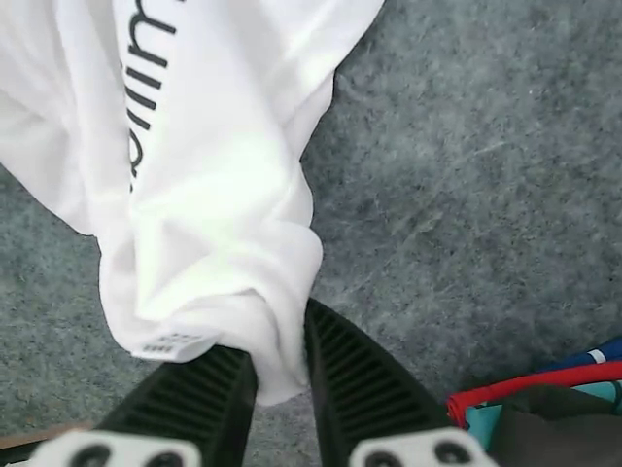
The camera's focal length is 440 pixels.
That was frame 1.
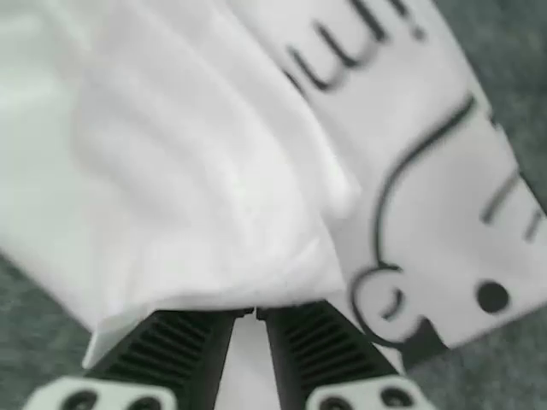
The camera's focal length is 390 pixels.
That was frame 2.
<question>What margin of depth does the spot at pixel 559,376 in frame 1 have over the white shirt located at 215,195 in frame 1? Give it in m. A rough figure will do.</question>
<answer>0.07 m</answer>
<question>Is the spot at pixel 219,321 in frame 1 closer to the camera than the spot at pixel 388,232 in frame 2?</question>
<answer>yes</answer>
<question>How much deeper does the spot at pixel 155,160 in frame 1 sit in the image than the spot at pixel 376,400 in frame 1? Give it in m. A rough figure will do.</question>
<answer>0.05 m</answer>
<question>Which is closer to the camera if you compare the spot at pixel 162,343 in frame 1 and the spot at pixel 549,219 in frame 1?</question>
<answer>the spot at pixel 162,343 in frame 1</answer>
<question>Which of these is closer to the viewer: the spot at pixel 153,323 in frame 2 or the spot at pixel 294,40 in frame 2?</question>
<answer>the spot at pixel 153,323 in frame 2</answer>
